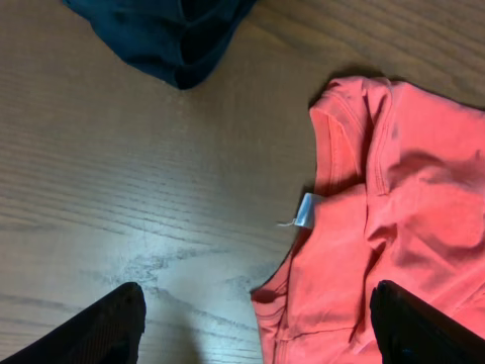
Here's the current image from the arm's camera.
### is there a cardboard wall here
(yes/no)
no

